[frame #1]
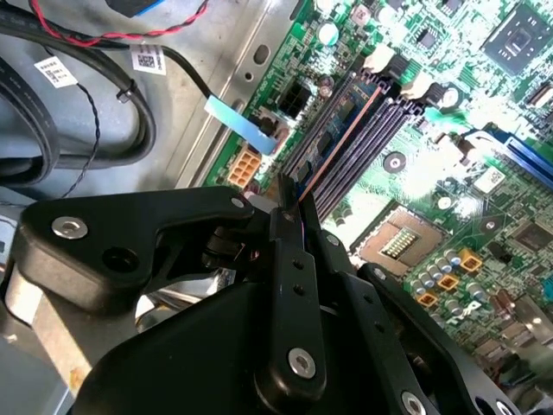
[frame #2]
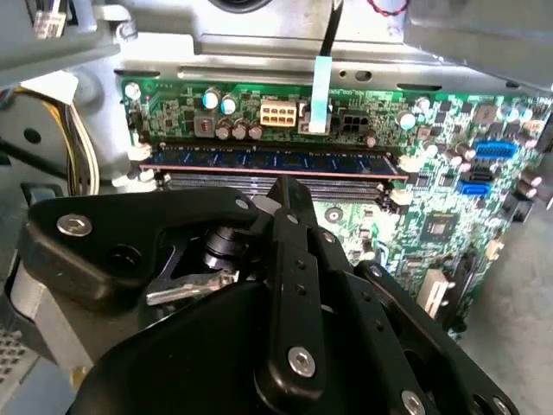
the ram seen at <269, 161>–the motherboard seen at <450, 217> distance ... 13.1 cm.
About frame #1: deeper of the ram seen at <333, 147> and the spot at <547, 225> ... The spot at <547, 225>.
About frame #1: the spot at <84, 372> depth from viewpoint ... 5.8 cm.
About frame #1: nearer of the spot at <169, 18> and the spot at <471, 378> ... The spot at <471, 378>.
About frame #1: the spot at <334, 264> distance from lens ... 11.1 cm.
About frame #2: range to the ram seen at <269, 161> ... 17.9 cm.
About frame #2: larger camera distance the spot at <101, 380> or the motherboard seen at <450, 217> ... The motherboard seen at <450, 217>.
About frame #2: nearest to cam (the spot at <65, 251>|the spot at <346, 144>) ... The spot at <65, 251>.
